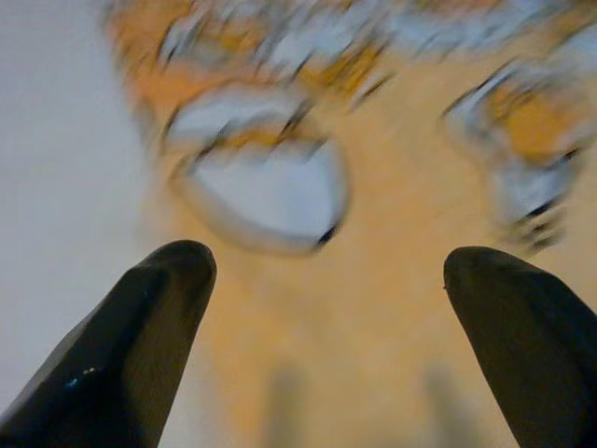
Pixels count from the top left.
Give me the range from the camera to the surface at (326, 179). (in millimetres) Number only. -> 342
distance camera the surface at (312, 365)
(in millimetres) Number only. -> 220
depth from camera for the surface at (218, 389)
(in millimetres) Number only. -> 206
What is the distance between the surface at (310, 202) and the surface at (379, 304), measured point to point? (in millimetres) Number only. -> 107
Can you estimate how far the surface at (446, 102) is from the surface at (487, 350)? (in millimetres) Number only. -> 410
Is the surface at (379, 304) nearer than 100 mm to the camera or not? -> no
